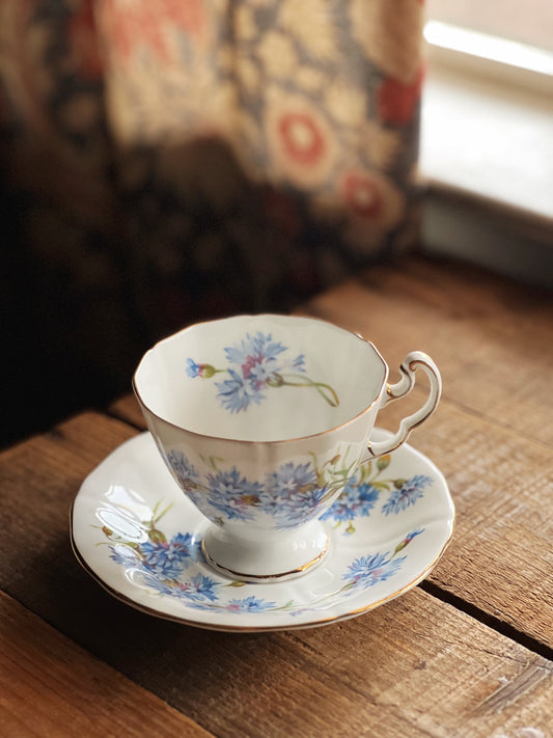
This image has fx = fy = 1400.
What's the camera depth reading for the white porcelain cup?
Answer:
roughly 55.4 centimetres
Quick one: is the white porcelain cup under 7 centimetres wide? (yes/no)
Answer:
no
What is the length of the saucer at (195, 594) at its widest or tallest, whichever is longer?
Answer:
roughly 13.4 centimetres
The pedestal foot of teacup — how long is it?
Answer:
roughly 4.4 centimetres
